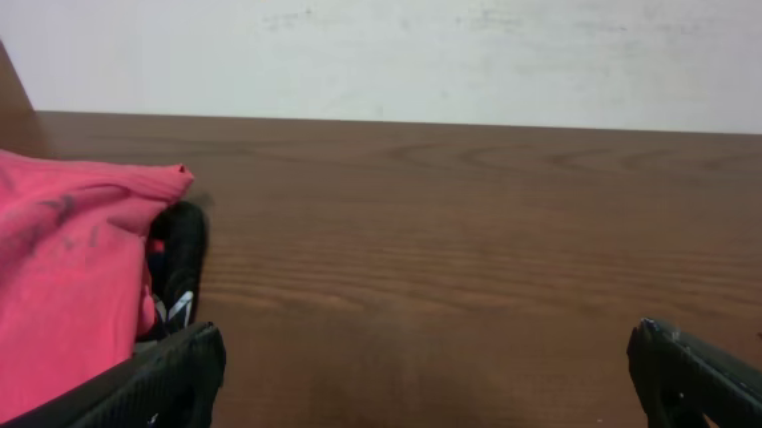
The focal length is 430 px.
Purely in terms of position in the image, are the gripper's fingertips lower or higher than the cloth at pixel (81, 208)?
lower
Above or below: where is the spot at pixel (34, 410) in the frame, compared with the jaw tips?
below
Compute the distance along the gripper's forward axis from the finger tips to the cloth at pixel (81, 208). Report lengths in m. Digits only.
0.185
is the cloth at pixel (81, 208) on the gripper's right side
no
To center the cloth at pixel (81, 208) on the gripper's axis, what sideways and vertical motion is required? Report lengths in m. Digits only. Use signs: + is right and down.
(-0.236, 0.067)
